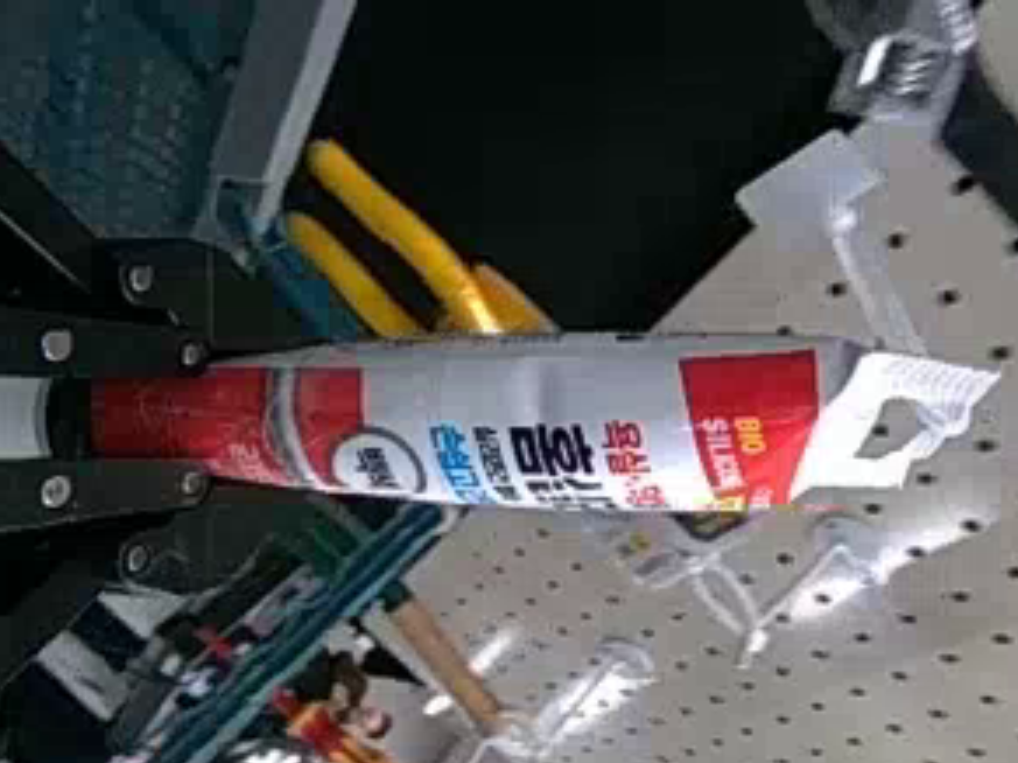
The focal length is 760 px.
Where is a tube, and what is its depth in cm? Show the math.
Location: (529, 421)
Opposite edges: (542, 337), (542, 505)
Size in the image = 505 - 337 = 168 px
True size ~ 2.2 cm
Distance = focal length * true size / size in the image = 760 * 2.2 / 168 = 10.0 cm
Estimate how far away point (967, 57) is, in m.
0.179
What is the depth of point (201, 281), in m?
0.124
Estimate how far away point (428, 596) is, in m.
0.541
